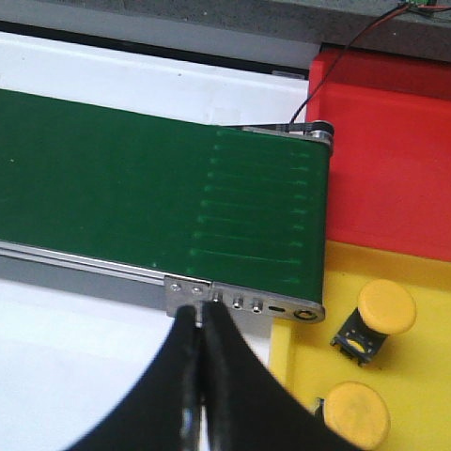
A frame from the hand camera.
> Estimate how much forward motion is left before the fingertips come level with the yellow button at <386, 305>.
17.0 centimeters
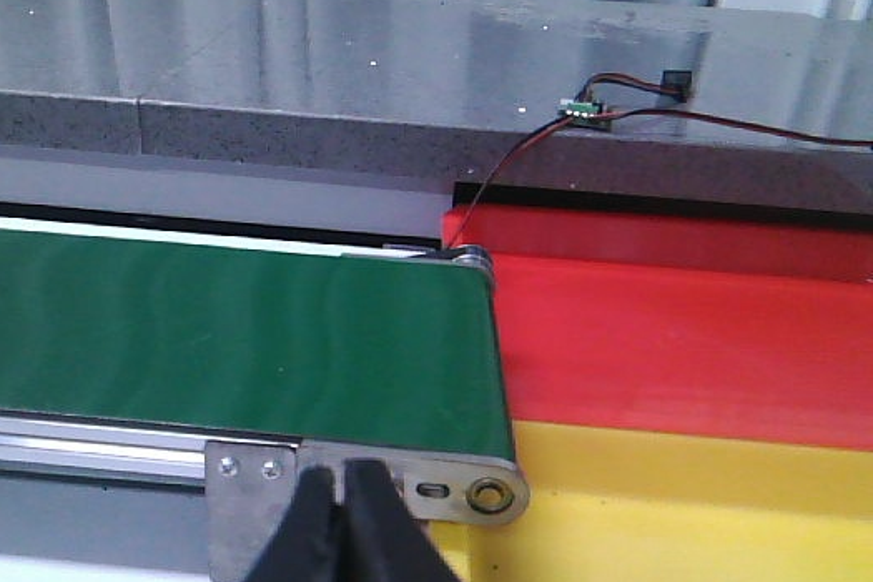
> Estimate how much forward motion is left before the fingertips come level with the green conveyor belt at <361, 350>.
21.8 centimeters
